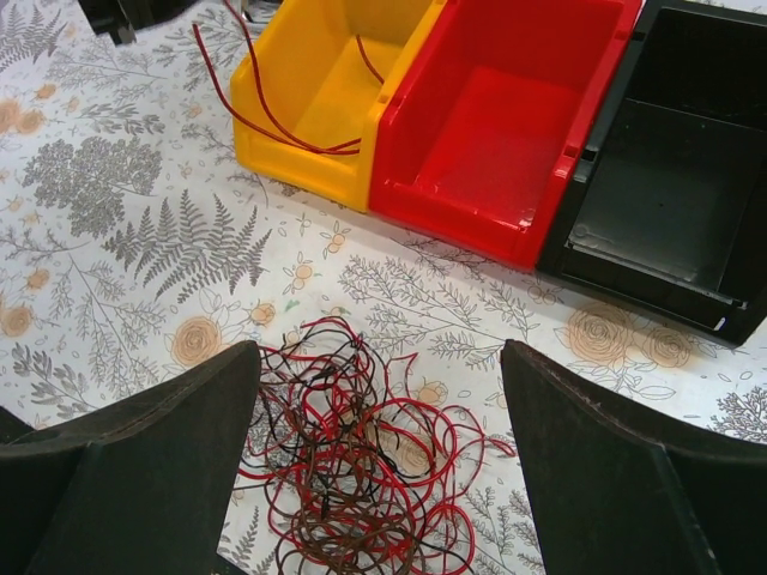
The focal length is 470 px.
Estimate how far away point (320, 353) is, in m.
0.337
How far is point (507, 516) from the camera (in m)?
0.281
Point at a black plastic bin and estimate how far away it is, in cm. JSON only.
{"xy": [659, 232], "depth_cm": 31.6}
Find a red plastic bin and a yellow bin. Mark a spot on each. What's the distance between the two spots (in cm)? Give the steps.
Red plastic bin: at (485, 122), depth: about 37.1 cm
Yellow bin: at (324, 92), depth: about 41.2 cm
Gap in the image plane: about 13.9 cm
Depth gap = 41.2 - 37.1 = 4.1 cm
Distance = sqrt(gap in the image plane^2 + depth gap^2) = sqrt(13.9^2 + 4.1^2) = 14.5 cm
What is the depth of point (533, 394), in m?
0.120
